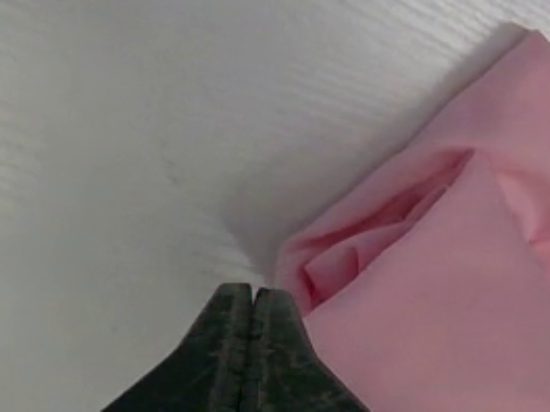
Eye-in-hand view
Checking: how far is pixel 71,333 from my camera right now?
About 274 millimetres.

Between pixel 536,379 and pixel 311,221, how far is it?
About 98 millimetres.

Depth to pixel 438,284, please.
269 millimetres from the camera.

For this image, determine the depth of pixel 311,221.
Estimated at 277 millimetres.

